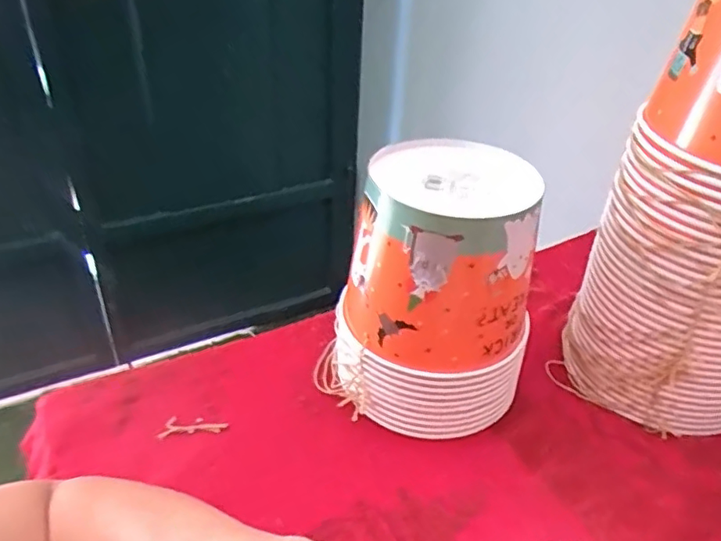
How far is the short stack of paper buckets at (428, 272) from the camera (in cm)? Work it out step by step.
Edges: (474, 141), (399, 434)
Real span: about 25.6 cm
Span in pixels = sqrt((474 - 399)^2 + (434 - 141)^2) = 302 px
Focal length: about 580 px
Distance from the camera = focal length * real span / span in pixels = 580 * 25.6 / 302 = 49.2 cm
